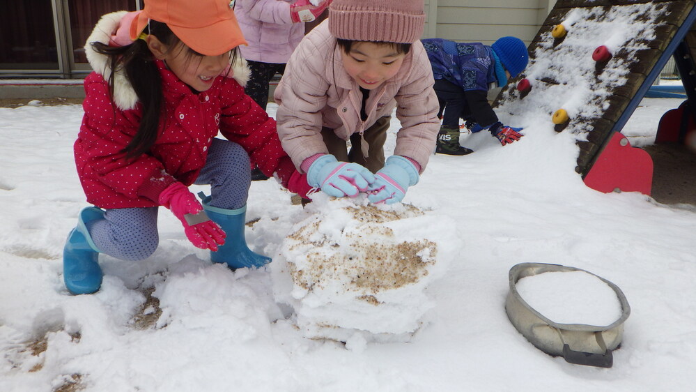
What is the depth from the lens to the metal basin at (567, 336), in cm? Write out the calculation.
Edges: (505, 296), (624, 330)
Actual span across the line of sight ≈ 30.9 cm
Span in the image = √((624 - 505)² + (330 - 296)²) = 124 px
Focal length ≈ 510 px
Depth = focal length · actual span / span in the image = 510 · 30.9 / 124 = 127.1 cm
